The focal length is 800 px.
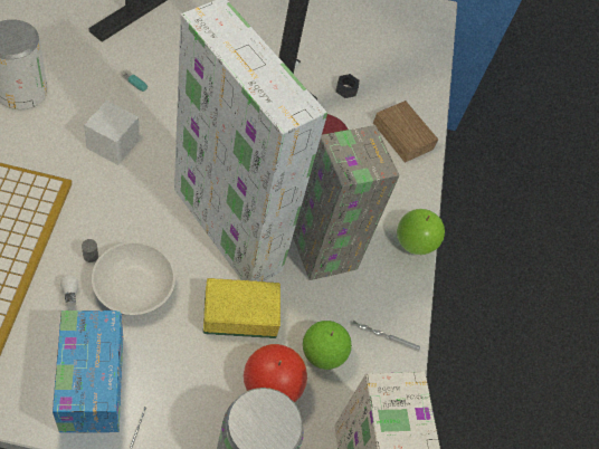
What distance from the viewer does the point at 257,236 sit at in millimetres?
930

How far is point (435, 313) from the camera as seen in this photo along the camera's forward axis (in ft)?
6.226

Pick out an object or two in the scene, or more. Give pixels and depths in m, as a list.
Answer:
- box (241,139): 0.847 m
- bowl (133,278): 1.014 m

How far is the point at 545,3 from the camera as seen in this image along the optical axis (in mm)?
2552

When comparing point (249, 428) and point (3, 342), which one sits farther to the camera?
point (3, 342)

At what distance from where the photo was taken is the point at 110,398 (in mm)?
855

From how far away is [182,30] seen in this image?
33.40 inches

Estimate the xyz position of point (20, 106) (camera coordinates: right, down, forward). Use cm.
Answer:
(-39.9, -16.9, 112.5)

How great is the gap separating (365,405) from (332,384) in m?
0.169

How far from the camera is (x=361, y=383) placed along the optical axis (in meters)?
0.834

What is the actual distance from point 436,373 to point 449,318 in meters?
0.147

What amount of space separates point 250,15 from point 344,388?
2.119ft

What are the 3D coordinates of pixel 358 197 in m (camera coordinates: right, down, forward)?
(0.066, -0.031, 0.909)

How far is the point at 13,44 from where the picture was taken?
105.6cm

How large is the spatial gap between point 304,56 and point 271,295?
1.494 feet

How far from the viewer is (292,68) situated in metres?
1.081
